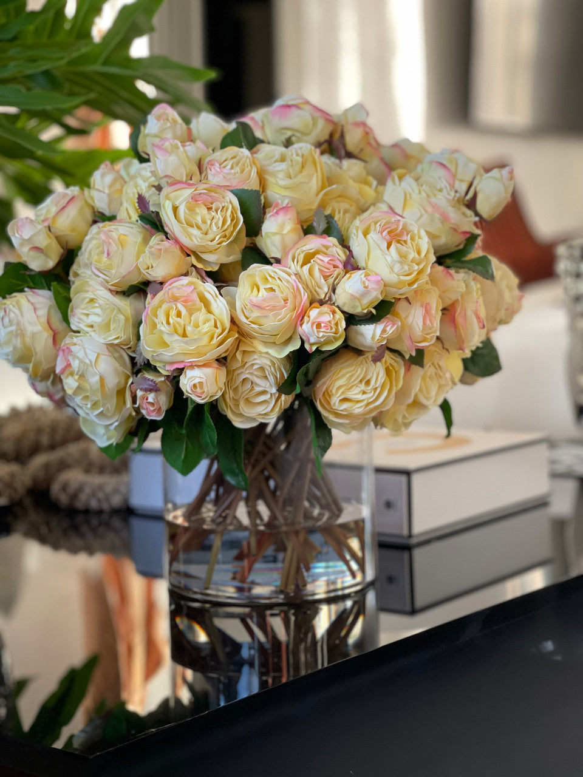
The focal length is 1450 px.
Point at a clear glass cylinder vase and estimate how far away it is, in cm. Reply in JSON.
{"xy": [274, 519], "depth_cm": 134.5}
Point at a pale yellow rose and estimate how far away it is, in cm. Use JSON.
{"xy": [97, 386], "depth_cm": 121.2}
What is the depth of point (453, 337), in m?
1.253
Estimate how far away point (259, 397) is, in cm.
119.7
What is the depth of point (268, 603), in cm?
134.6
